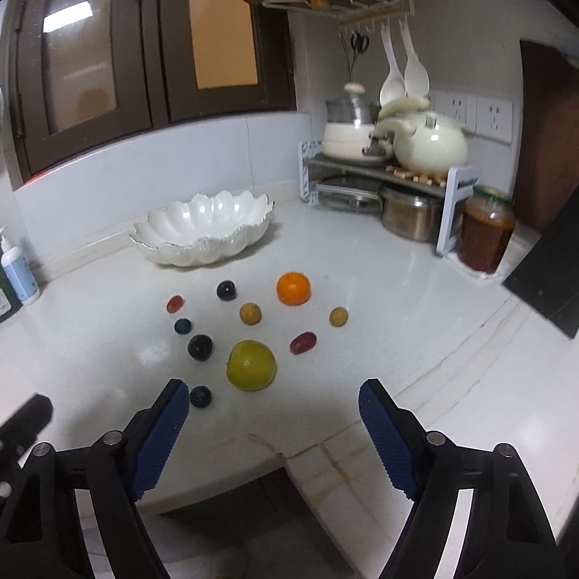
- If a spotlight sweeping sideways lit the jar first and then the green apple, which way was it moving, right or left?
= left
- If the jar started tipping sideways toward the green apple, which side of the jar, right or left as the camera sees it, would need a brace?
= left
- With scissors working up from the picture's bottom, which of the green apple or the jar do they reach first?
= the green apple
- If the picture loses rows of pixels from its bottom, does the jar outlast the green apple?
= yes
